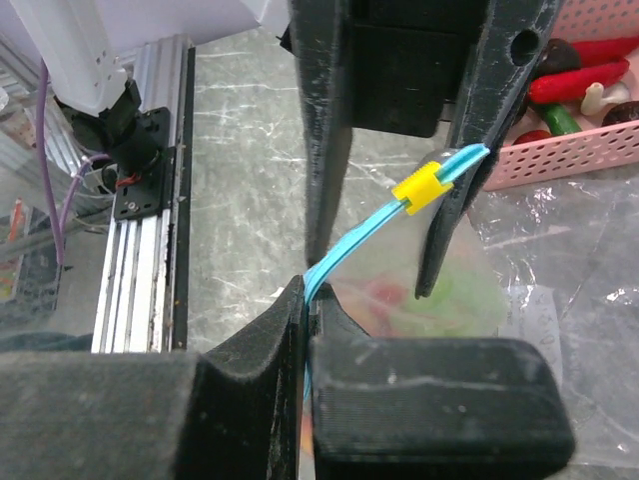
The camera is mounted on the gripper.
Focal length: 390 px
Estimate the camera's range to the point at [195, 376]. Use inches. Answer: Approximately 1.5 in
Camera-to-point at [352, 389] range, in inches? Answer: Approximately 1.5 in
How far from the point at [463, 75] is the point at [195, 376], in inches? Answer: Approximately 5.4 in
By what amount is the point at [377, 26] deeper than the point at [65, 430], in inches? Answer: Approximately 4.0 in
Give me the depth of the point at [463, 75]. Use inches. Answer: Approximately 5.4 in
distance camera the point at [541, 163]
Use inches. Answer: Approximately 15.9 in
